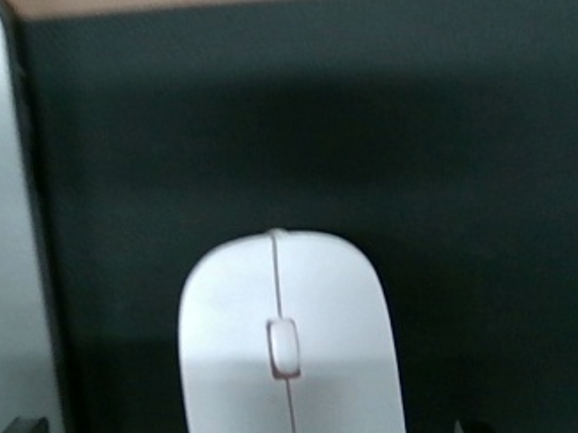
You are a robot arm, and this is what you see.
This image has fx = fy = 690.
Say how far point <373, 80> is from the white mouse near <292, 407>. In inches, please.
3.6
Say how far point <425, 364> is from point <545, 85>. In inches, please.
3.2
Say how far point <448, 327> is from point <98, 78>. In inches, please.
4.5
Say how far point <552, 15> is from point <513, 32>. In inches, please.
0.4
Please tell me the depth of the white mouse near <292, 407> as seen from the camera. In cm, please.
19.4
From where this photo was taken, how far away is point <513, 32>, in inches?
6.5
